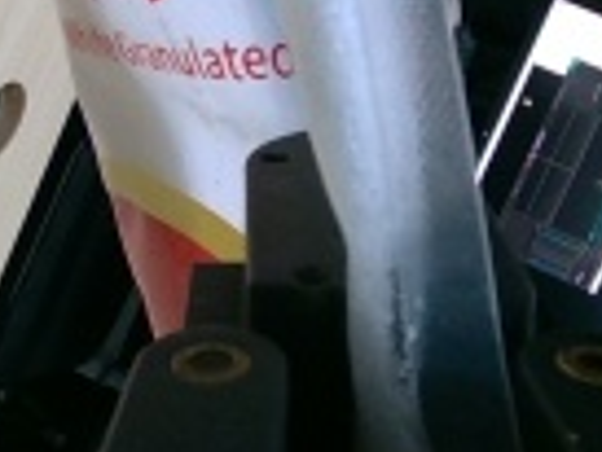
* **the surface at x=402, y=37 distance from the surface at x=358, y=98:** 0.006 metres
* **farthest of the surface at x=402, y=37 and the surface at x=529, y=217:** The surface at x=529, y=217
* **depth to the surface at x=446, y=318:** 0.080 metres
